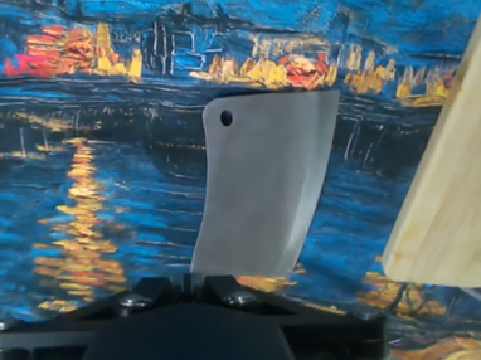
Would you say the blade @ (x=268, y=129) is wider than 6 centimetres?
Yes
